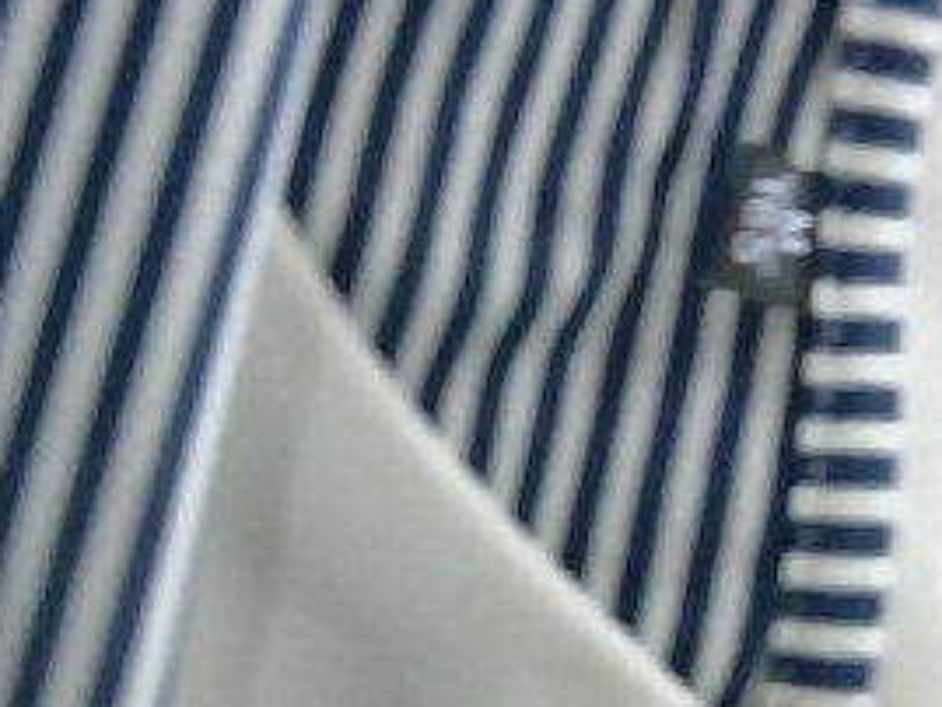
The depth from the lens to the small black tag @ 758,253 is 6 inches.
